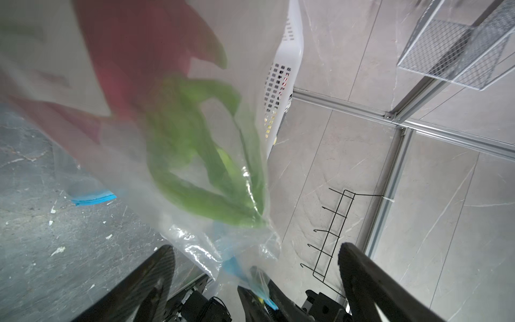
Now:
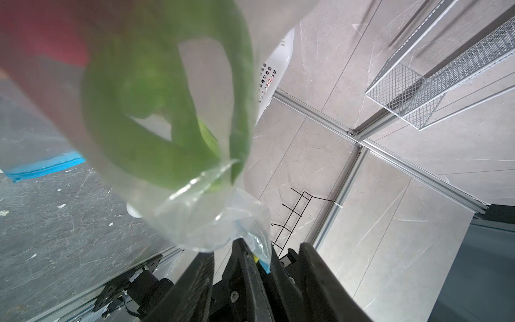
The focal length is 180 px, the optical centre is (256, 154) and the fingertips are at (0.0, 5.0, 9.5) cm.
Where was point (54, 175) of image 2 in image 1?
[98, 208]
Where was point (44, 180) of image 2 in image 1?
[90, 214]
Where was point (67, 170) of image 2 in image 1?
[109, 202]
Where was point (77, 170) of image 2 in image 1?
[117, 201]
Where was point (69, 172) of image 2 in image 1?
[110, 204]
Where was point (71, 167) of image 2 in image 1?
[112, 199]
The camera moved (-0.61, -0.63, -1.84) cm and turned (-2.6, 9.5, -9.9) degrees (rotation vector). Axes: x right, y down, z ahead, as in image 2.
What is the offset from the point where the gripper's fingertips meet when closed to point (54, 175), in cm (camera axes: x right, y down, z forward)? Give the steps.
Match in image 1: (98, 208)
Lens distortion: small
With the camera's turn undone = (98, 208) rotated by (2.6, -9.5, 9.9) degrees = (30, 173)
Shift in x = 30 − 54 = -24 px
Pixels from centre = 30 − 256 = -226 px
Depth = (focal length × move right − pixels from centre × move ahead) ÷ shift = (180 × (-0.61) − (-226) × (-1.84)) ÷ (-24) = (-109.8 − 415.84) ÷ (-24) = -525.64 ÷ (-24) = 21.9 cm
Right of the camera = (x − centre x) × depth ÷ focal length = (54 − 256) × 21.9 ÷ 180 = -24.6 cm
Down from the camera = (y − centre y) × depth ÷ focal length = (175 − 154) × 21.9 ÷ 180 = 2.6 cm
From the fingertips = (right, down, depth) − fingertips = (-24.6, 2.6, 21.9) − (0.0, 5.0, 9.5) = (-24.6, -2.4, 12.4) cm
Is that point where the fingertips would close? no
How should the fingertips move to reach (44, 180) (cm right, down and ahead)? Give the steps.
Match in image 1: (90, 214)
Lens distortion: small
With the camera's turn undone = (90, 214) rotated by (2.6, -9.5, 9.9) degrees = (17, 179)
Shift in x = 17 − 44 = -27 px
Pixels from centre = 17 − 256 = -239 px
Depth = (focal length × move right − pixels from centre × move ahead) ÷ shift = (180 × (-0.61) − (-239) × (-1.84)) ÷ (-27) = (-109.8 − 439.76) ÷ (-27) = -549.56 ÷ (-27) = 20.4 cm
Right of the camera ≈ -24.1 cm
Down from the camera ≈ 2.8 cm
From the fingertips = (right, down, depth) − fingertips = (-24.1, 2.8, 20.4) − (0.0, 5.0, 9.5) = (-24.1, -2.2, 10.9) cm
Is that point where the fingertips would close? no
